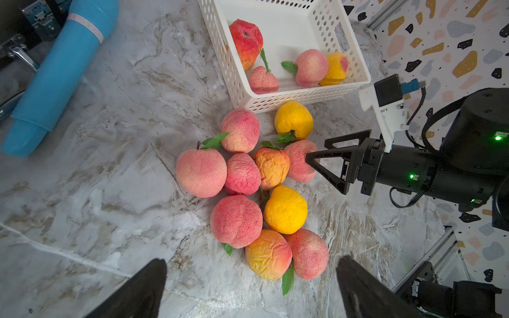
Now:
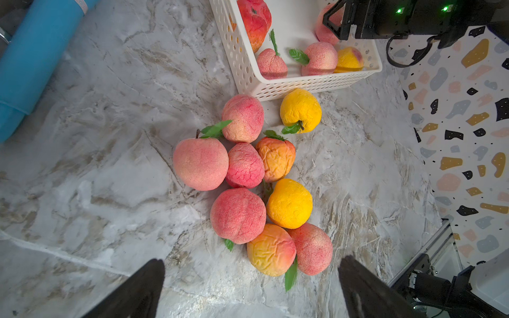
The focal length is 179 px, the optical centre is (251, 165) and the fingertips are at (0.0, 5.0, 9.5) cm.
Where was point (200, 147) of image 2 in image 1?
[200, 157]
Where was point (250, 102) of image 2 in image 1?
[246, 116]
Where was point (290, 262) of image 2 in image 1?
[286, 265]
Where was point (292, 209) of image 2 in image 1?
[287, 214]
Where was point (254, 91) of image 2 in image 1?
[246, 104]
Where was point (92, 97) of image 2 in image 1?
[105, 114]
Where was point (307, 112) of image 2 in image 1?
[298, 122]
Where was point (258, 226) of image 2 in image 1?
[254, 231]
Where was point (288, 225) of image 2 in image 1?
[284, 230]
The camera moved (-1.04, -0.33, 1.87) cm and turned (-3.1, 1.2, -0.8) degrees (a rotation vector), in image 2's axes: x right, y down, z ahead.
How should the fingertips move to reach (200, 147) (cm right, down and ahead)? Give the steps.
Match in image 1: (200, 157)
Lens distortion: small
Without the rotation = (200, 157) rotated by (3.1, -1.2, 0.8) degrees = (196, 146)
Disparity in x = 196 - 200 = -4 px, too small to triangulate
Estimated depth: about 20.8 cm
Right of the camera: about -6.0 cm
Down from the camera: about -1.9 cm
From the fingertips = (right, down, depth) - fingertips = (-6.0, -1.9, 20.8) - (0.0, 5.0, 9.5) = (-6.0, -6.9, 11.3) cm
Between the fingers? no
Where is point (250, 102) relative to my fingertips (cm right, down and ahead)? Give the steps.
Match in image 1: (246, 116)
Lens distortion: small
Without the rotation = (246, 116) rotated by (3.1, -1.2, 0.8) degrees = (243, 105)
Disparity in x = 243 - 250 = -7 px, too small to triangulate
Estimated depth: about 24.1 cm
Right of the camera: about -0.2 cm
Down from the camera: about -7.9 cm
From the fingertips = (right, down, depth) - fingertips = (-0.2, -7.9, 24.1) - (0.0, 5.0, 9.5) = (-0.2, -12.9, 14.6) cm
Between the fingers? no
